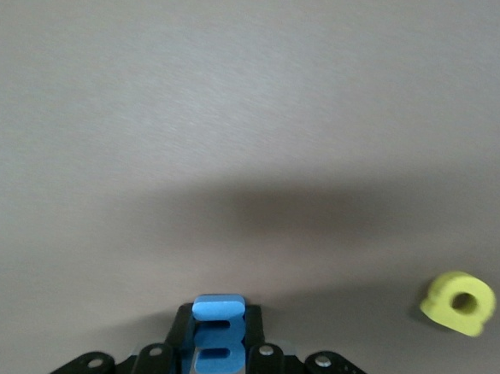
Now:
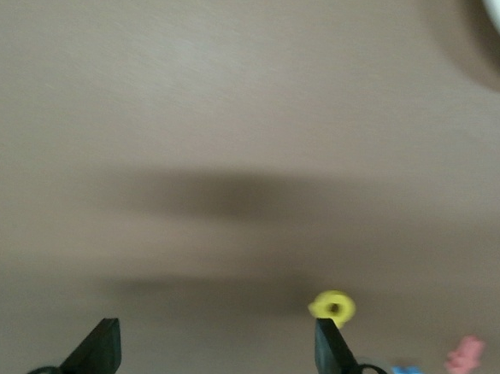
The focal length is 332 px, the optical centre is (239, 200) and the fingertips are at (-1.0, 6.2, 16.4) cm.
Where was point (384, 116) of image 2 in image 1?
out of view
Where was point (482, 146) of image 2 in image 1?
out of view
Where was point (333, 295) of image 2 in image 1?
[453, 280]
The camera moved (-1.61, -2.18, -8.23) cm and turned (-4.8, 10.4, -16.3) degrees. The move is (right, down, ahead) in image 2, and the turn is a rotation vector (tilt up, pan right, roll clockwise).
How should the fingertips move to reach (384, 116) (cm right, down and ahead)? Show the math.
In image 1: out of view, so can't triangulate
Estimated depth: about 22.0 cm
Right of the camera = (x - centre x) * depth / focal length = (384 - 239) * 22.0 / 332 = 9.6 cm
Down from the camera = (y - centre y) * depth / focal length = (116 - 200) * 22.0 / 332 = -5.6 cm
From the fingertips = (right, down, depth) - fingertips = (9.6, -5.6, 22.0) - (-1.0, 6.2, 16.4) = (10.6, -11.8, 5.6) cm
Between the fingers? no
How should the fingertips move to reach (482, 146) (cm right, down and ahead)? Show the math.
In image 1: out of view, so can't triangulate
Estimated depth: about 22.9 cm
Right of the camera: about 17.0 cm
Down from the camera: about -3.8 cm
From the fingertips = (right, down, depth) - fingertips = (17.0, -3.8, 22.9) - (-1.0, 6.2, 16.4) = (18.0, -10.0, 6.5) cm
Between the fingers? no
